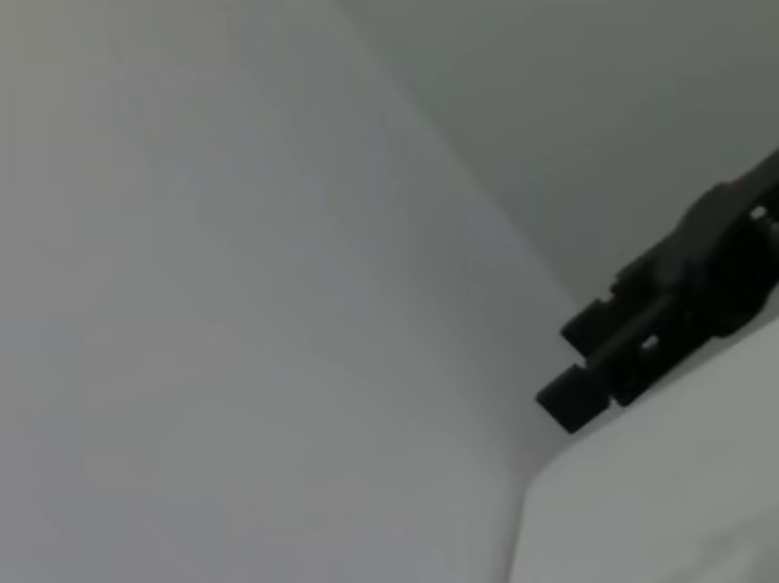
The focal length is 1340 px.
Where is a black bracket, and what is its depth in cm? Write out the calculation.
Location: (725, 254)
Edge pixels: (702, 194), (777, 281)
Size in pixels = √((777 − 702)² + (281 − 194)²) = 115 px
True size ≈ 4.2 cm
Distance = focal length × true size ÷ size in pixels = 1340 × 4.2 ÷ 115 = 48.9 cm
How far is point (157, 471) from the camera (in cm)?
53.7
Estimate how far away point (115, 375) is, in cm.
54.6
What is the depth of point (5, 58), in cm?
58.8
